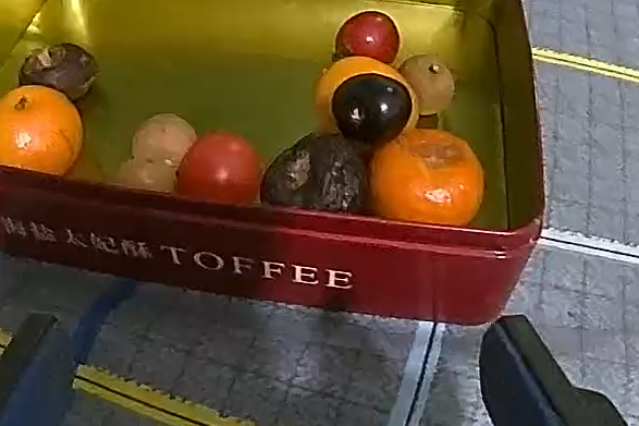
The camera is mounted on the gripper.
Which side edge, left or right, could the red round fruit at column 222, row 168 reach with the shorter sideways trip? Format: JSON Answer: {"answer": "left"}
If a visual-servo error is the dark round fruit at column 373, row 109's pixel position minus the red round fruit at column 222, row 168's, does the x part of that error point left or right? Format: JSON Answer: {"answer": "right"}
